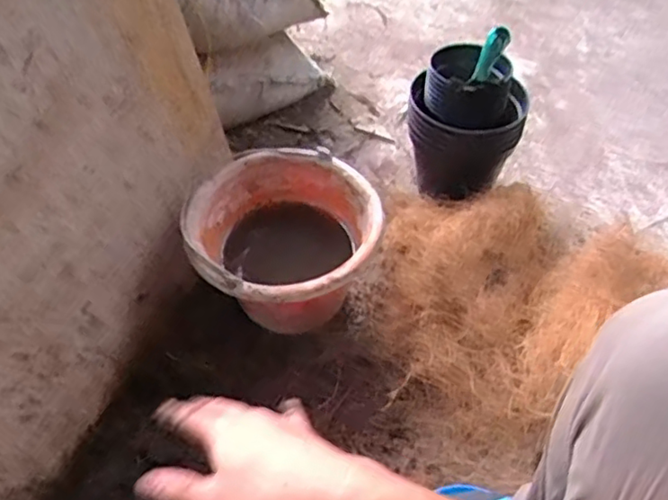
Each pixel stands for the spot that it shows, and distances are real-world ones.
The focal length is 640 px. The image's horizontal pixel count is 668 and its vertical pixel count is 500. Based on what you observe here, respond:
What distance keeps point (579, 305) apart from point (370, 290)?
28.2 cm

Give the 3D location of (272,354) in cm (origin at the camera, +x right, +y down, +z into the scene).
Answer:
(-8.2, 14.2, 85.9)

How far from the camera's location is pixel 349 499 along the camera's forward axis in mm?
336

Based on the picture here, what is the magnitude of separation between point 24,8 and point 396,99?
708mm

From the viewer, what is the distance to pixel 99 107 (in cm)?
72.1

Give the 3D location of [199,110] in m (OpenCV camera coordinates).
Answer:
(-0.180, -0.187, 0.873)

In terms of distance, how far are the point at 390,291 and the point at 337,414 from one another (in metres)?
0.187

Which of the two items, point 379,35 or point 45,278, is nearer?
point 45,278

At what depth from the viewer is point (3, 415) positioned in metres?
0.666

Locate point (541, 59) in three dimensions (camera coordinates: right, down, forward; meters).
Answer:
(0.397, -0.362, 1.226)

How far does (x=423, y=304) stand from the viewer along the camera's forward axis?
2.701ft

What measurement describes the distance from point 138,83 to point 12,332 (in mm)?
317

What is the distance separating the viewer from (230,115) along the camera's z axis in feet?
3.692

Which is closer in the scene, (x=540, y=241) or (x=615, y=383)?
(x=615, y=383)

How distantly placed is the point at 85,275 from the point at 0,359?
0.432ft

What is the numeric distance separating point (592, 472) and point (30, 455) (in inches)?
23.52

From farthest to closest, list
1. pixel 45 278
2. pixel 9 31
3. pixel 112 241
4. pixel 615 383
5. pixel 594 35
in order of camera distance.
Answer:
pixel 594 35 → pixel 112 241 → pixel 45 278 → pixel 9 31 → pixel 615 383

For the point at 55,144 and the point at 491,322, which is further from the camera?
the point at 491,322

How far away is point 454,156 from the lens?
3.056 feet

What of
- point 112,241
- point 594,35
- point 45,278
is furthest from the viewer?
point 594,35

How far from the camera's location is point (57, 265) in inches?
27.76

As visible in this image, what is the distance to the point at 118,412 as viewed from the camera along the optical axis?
0.795 metres

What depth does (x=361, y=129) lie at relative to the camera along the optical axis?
3.810ft
